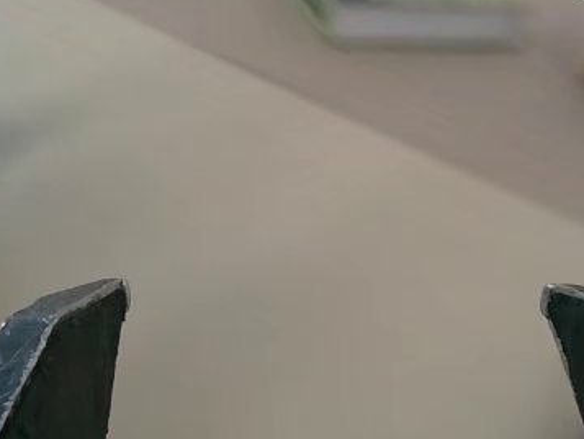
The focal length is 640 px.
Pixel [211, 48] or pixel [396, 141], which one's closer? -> pixel [396, 141]
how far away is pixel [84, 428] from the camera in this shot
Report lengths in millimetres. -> 80 mm
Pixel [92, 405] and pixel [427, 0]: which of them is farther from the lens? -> pixel [427, 0]
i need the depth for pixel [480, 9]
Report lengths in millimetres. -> 469 mm
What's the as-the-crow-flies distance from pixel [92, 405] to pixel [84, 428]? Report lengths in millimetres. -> 4 mm
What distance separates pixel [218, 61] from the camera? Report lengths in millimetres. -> 414 mm
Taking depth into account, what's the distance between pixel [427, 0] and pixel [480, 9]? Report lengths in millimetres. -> 40 mm
